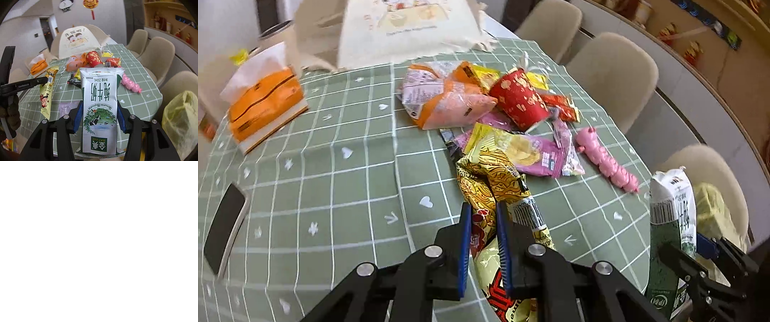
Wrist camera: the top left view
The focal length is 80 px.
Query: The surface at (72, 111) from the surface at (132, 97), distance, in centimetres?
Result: 21 cm.
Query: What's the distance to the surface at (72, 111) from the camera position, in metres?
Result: 0.09 m.
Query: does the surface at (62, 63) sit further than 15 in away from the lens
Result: Yes.
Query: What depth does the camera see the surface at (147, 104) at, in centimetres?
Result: 20 cm.
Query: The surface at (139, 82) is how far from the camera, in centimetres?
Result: 28 cm.
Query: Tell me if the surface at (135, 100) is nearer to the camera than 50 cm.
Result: Yes.
